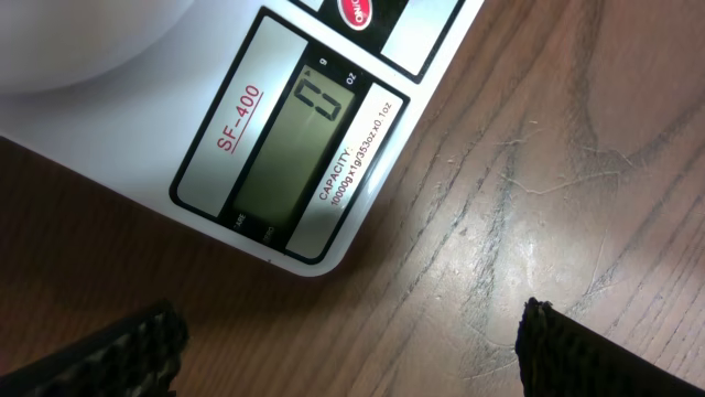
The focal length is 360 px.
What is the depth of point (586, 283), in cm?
15.7
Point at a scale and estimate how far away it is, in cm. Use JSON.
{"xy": [246, 128], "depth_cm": 11.6}
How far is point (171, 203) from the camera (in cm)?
11.5
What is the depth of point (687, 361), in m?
0.166
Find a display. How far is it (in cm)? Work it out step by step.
Location: (316, 104)
Endpoints: (257, 218), (329, 79)
Span in pixels = √((329 - 257)² + (218 - 79)²) = 157 px
Physical span ≈ 5.3 cm
Distance from the camera = focal length × physical span / span in pixels = 360 × 5.3 / 157 = 12.2 cm
